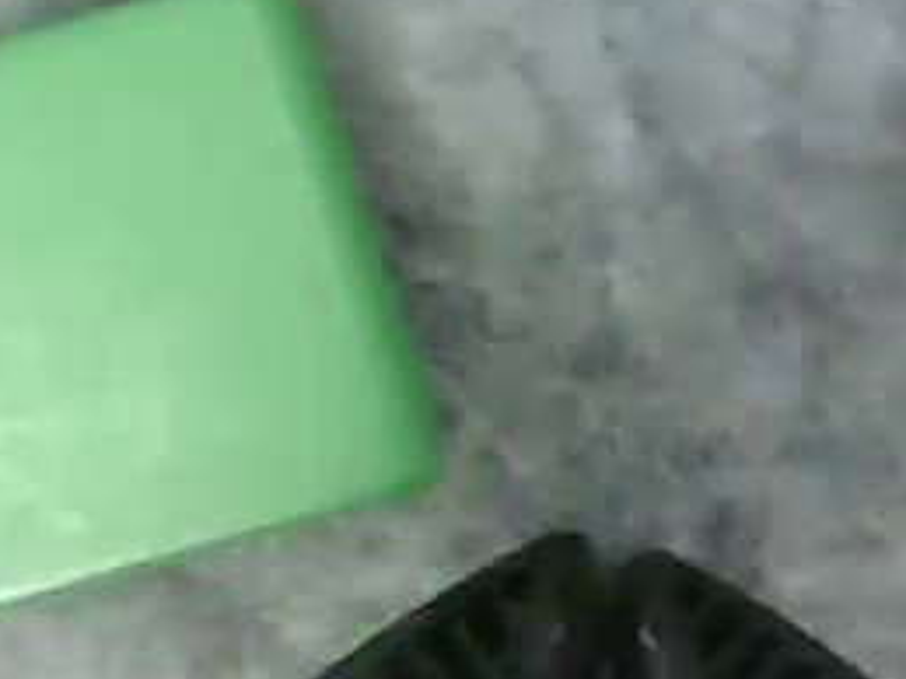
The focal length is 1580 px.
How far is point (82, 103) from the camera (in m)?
0.101
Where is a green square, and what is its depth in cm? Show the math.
Location: (78, 330)
Opposite edges: (10, 39), (157, 557)
Span in the image = sqrt((157 - 10)**2 + (557 - 39)**2) = 538 px
Physical span ~ 3.6 cm
Depth = focal length * physical span / span in the image = 1580 * 3.6 / 538 = 10.6 cm
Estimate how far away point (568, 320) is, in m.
0.115
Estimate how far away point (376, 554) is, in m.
0.119
